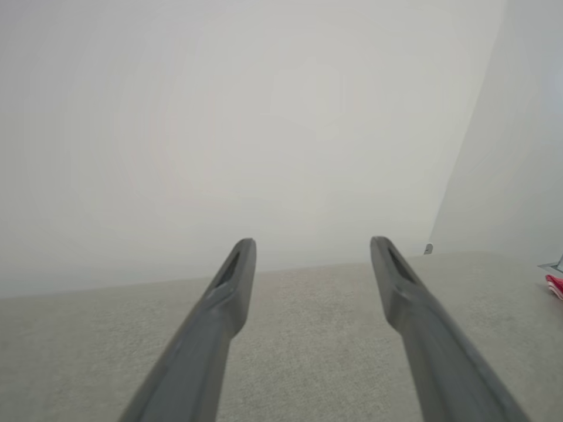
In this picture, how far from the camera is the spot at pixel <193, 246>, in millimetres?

Approximately 517 mm.

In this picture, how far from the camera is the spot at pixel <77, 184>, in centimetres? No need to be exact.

Approximately 42 cm.

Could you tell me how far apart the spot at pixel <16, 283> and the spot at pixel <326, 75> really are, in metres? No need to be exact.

Approximately 0.56 m.

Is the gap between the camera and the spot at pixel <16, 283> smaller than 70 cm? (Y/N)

Y.

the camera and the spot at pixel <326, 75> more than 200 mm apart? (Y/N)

Y.

